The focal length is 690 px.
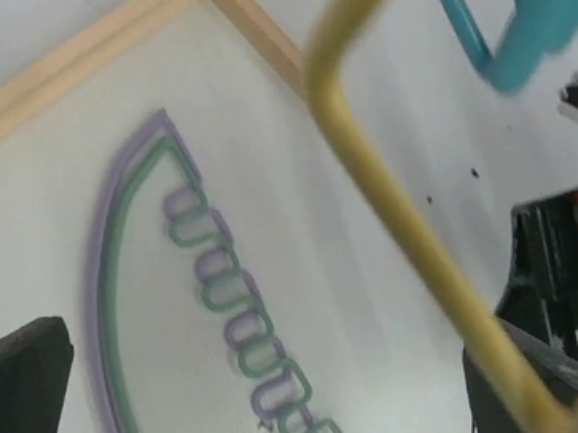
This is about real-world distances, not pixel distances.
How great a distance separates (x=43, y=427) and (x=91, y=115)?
362 mm

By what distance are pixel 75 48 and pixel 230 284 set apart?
0.179 metres

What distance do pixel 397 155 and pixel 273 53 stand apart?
0.121 meters

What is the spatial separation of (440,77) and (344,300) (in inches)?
8.14

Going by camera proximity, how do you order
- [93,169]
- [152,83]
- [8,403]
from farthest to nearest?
[152,83] → [93,169] → [8,403]

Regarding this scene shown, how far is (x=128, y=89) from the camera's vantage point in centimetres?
47.5

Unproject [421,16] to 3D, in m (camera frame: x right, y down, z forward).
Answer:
(0.108, -0.164, 0.575)

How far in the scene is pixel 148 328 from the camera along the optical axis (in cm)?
43.4

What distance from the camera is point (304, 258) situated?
48.2 cm

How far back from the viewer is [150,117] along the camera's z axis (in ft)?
1.559

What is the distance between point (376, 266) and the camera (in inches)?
19.58

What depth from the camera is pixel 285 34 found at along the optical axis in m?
0.528

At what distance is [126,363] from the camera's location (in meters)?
0.424

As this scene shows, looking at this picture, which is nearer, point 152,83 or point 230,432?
point 230,432

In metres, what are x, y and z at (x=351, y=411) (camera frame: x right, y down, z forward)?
(0.041, 0.132, 0.460)

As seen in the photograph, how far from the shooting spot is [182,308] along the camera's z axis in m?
0.445

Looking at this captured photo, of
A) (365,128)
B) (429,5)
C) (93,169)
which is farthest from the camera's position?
(429,5)

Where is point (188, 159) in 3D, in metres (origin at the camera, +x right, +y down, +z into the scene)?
(-0.069, -0.038, 0.471)

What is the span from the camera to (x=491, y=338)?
129 millimetres

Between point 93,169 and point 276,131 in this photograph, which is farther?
point 276,131

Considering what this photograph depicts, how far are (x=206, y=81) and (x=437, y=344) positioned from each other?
0.251 metres

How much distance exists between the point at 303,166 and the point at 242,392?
0.546 ft

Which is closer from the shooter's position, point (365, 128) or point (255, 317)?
point (255, 317)
